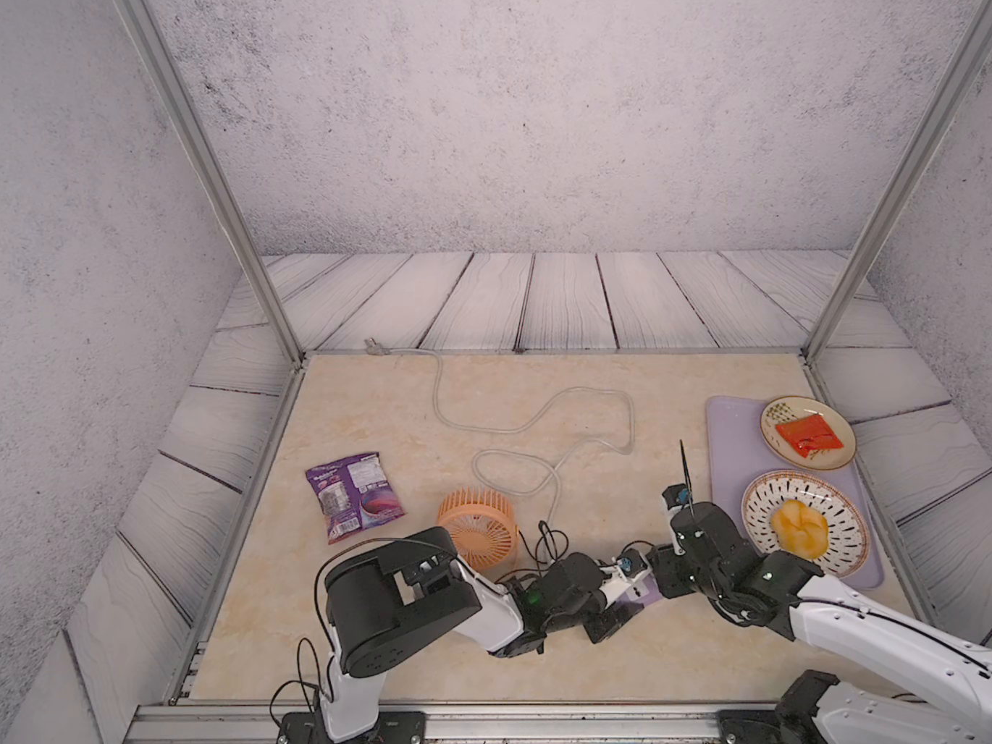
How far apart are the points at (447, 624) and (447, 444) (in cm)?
60.3
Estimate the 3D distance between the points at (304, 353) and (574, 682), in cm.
90.9
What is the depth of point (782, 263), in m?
1.099
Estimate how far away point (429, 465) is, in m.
1.047
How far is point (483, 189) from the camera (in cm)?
98.1
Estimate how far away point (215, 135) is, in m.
0.901
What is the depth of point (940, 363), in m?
0.899
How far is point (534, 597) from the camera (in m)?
0.718
